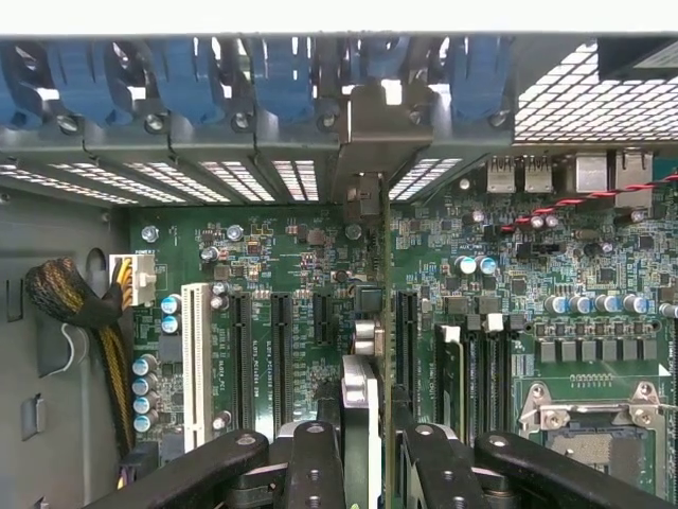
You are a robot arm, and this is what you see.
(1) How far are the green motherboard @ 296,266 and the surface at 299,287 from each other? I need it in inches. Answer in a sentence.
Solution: As the crow flies, the green motherboard @ 296,266 to the surface at 299,287 is 0.4 inches.
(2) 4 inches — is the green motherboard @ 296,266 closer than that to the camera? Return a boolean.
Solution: false
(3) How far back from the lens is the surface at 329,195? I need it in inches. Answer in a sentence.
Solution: The picture puts the surface at 329,195 at a depth of 7.0 inches.
